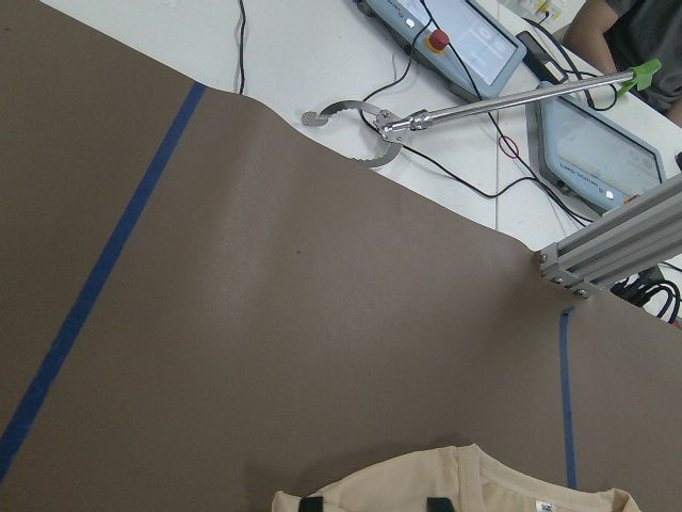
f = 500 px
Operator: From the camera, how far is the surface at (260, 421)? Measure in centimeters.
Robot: 31.6 centimeters, roughly.
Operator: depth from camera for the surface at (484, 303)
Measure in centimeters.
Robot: 45.3 centimeters from the camera.
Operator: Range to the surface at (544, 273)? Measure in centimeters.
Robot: Its depth is about 50.0 centimeters.
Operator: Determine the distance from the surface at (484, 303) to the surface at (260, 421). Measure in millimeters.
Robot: ~237 millimeters
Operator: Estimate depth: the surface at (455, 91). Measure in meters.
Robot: 0.762 meters.
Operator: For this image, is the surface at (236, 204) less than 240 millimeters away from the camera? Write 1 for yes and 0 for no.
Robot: 0
